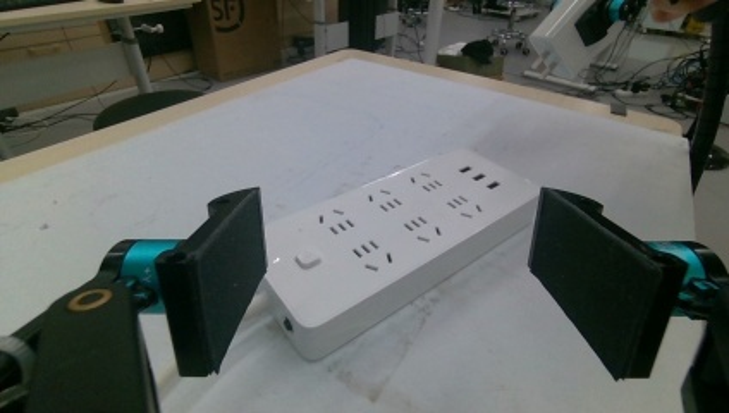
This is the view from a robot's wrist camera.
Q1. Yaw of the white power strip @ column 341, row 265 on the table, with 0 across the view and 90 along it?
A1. approximately 37°

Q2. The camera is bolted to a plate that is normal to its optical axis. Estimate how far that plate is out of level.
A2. approximately 53°

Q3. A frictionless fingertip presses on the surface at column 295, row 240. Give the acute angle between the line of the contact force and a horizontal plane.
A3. approximately 89°

